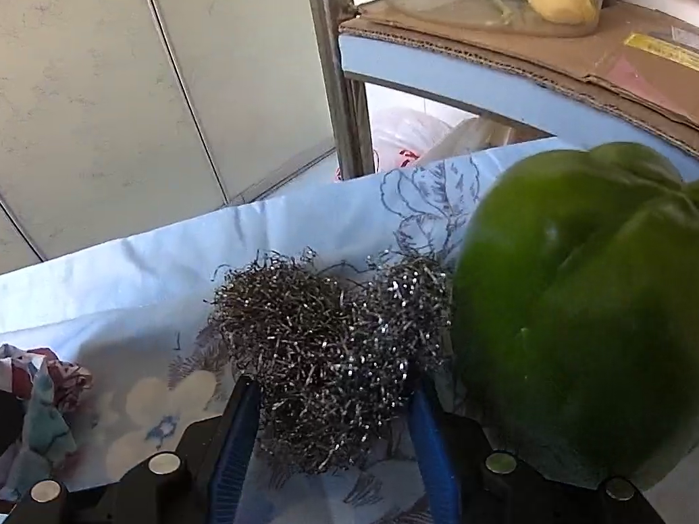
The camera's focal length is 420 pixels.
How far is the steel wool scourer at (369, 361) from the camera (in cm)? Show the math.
True size ≈ 6.1 cm
Edges: (230, 362), (446, 361)
Size in the image = √((446 − 230)² + (362 − 361)²) = 216 px
Distance from the camera = focal length × true size ÷ size in the image = 420 × 6.1 ÷ 216 = 11.9 cm
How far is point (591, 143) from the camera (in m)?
0.203
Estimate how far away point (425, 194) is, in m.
0.171
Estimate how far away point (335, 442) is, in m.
0.104
